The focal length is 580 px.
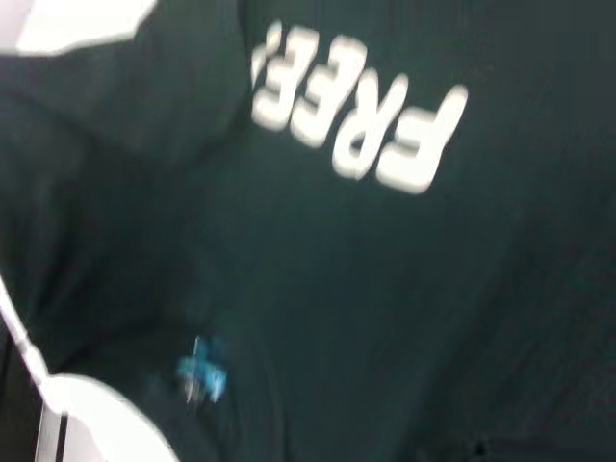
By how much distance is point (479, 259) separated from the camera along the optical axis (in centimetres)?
26.0

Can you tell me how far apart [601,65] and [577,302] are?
0.328ft

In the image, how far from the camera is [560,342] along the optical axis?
0.763 ft

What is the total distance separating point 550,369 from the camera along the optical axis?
23.3cm

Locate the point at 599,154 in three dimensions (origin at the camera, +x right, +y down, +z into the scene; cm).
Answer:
(11.6, -3.2, 23.9)

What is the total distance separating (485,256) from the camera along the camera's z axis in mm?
259

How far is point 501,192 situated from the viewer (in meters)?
0.261

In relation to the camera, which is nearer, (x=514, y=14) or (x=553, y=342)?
(x=553, y=342)

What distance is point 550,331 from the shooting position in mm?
236

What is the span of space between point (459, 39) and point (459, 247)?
10.8 cm

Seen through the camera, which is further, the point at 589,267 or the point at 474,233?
the point at 474,233

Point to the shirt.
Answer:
(385, 317)

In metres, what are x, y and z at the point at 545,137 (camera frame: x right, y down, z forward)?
(0.100, -0.041, 0.255)

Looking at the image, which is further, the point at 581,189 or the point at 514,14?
the point at 514,14

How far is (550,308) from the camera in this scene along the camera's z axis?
0.237 metres

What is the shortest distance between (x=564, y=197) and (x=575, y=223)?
0.040ft

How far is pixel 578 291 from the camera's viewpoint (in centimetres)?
23.2
